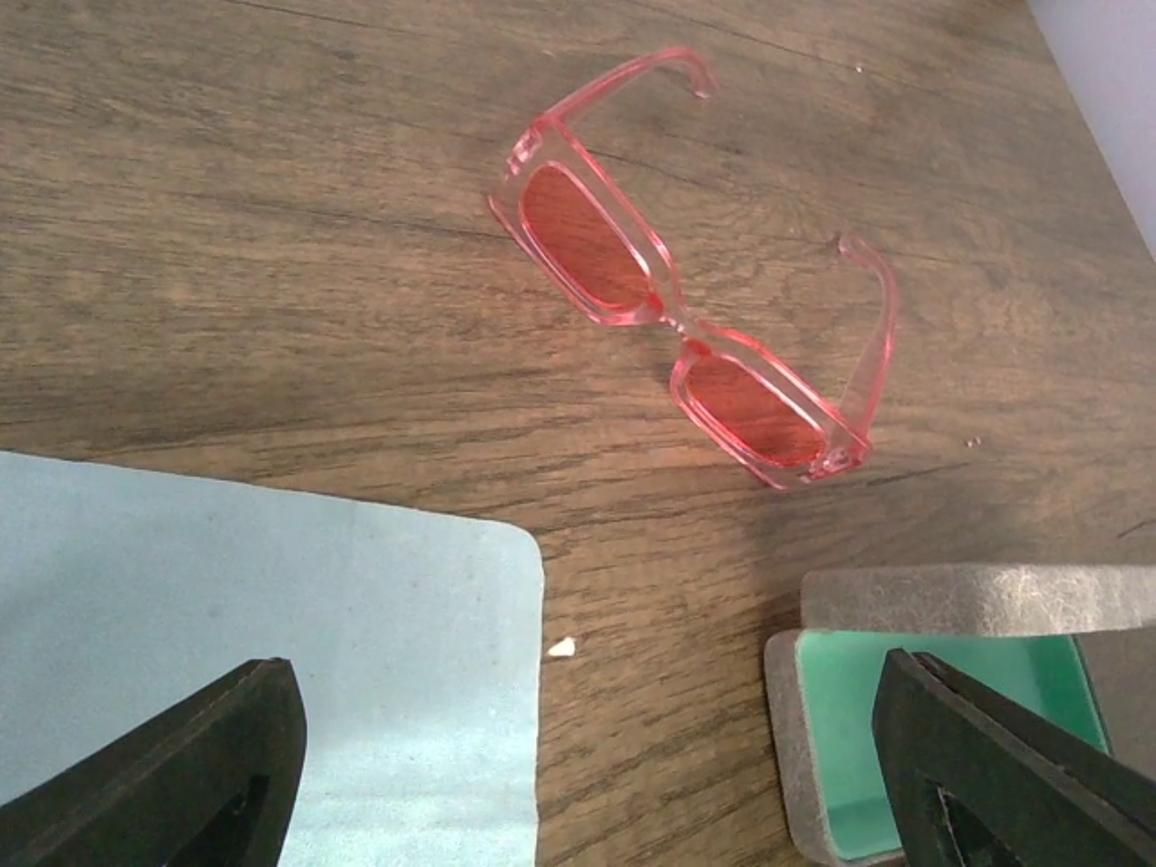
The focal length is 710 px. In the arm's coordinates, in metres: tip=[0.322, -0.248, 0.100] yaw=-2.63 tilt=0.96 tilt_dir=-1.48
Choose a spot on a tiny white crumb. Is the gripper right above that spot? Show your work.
Tiny white crumb: pixel (562, 643)
Spot straight below the gripper: (397, 720)
Gap right in the picture ≈ 0.044 m
Gap up in the picture ≈ 0.020 m
Picture right, in the arm's axes = (cos(yaw), sin(yaw)) = (cos(-2.63), sin(-2.63)) = (-0.872, -0.490)
Picture up, in the arm's axes = (-sin(yaw), cos(yaw)) = (0.490, -0.872)
Move = gap right × picture right + gap up × picture up = 0.044 × (-0.872, -0.490) + 0.020 × (0.490, -0.872) = (-0.029, -0.039) m
Goal = tip + move = (0.322, -0.248) + (-0.029, -0.039) = (0.293, -0.287) m
Length of the move = √((-0.029)² + (-0.039)²) = 0.049 m
Lined up (within 0.02 m)? 0.049 ≥ 0.02, so no
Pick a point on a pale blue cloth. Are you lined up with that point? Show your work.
Pale blue cloth: pixel (389, 633)
Spot straight below the gripper: (397, 720)
Gap right in the picture ≈ -0.005 m
Gap up in the picture ≈ 0.020 m
Picture right, in the arm's axes = (cos(yaw), sin(yaw)) = (cos(-2.63), sin(-2.63)) = (-0.872, -0.490)
Picture up, in the arm's axes = (-sin(yaw), cos(yaw)) = (0.490, -0.872)
Move = gap right × picture right + gap up × picture up = -0.005 × (-0.872, -0.490) + 0.020 × (0.490, -0.872) = (0.014, -0.015) m
Goal = tip + move = (0.322, -0.248) + (0.014, -0.015) = (0.336, -0.263) m
Length of the move = √(0.014² + (-0.015)²) = 0.021 m
Lined up (within 0.02 m)? 0.021 ≥ 0.02, so no
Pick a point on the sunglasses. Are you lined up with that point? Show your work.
Sunglasses: pixel (587, 239)
Spot straight below the gripper: (397, 720)
Gap right in the picture ≈ 0.052 m
Gap up in the picture ≈ 0.159 m
Picture right, in the arm's axes = (cos(yaw), sin(yaw)) = (cos(-2.63), sin(-2.63)) = (-0.872, -0.490)
Picture up, in the arm's axes = (-sin(yaw), cos(yaw)) = (0.490, -0.872)
Move = gap right × picture right + gap up × picture up = 0.052 × (-0.872, -0.490) + 0.159 × (0.490, -0.872) = (0.033, -0.164) m
Goal = tip + move = (0.322, -0.248) + (0.033, -0.164) = (0.355, -0.412) m
Length of the move = √(0.033² + (-0.164)²) = 0.167 m
Lined up (within 0.02 m)? 0.167 ≥ 0.02, so no
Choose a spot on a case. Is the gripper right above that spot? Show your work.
Case: pixel (844, 723)
Spot straight below the gripper: (397, 720)
Gap right in the picture ≈ 0.143 m
Gap up in the picture ≈ 0.000 m
Picture right, in the arm's axes = (cos(yaw), sin(yaw)) = (cos(-2.63), sin(-2.63)) = (-0.872, -0.490)
Picture up, in the arm's axes = (-sin(yaw), cos(yaw)) = (0.490, -0.872)
Move = gap right × picture right + gap up × picture up = 0.143 × (-0.872, -0.490) + 0.000 × (0.490, -0.872) = (-0.125, -0.070) m
Goal = tip + move = (0.322, -0.248) + (-0.125, -0.070) = (0.197, -0.318) m
Length of the move = √((-0.125)² + (-0.070)²) = 0.143 m
Lined up (within 0.02 m)? 0.143 ≥ 0.02, so no
